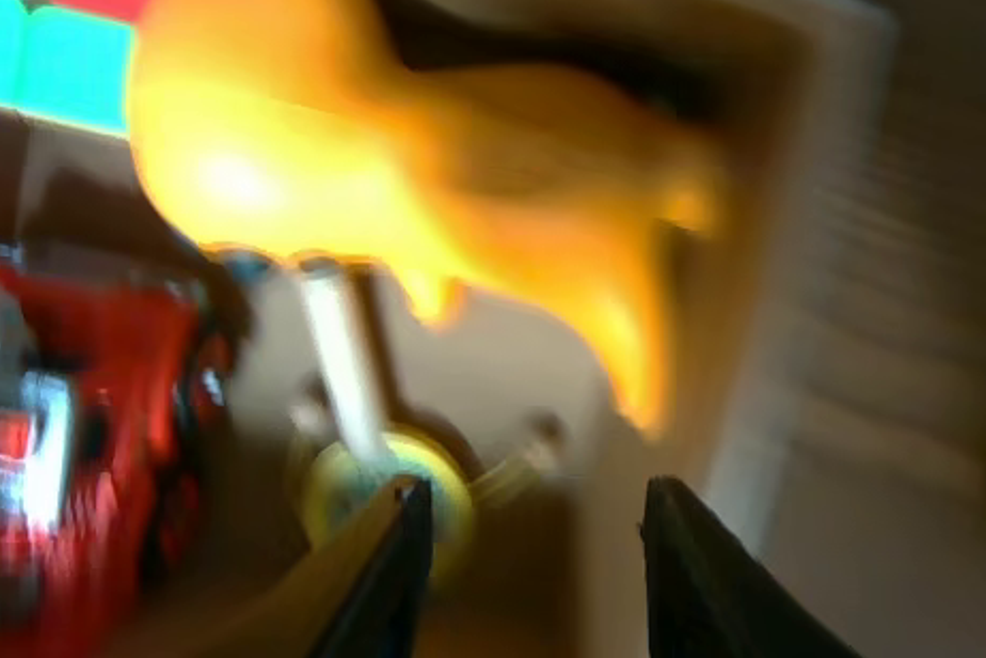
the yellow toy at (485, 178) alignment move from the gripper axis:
Left 10 mm and up 29 mm.
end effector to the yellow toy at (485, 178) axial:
68 mm.
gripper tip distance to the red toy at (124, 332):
123 mm.
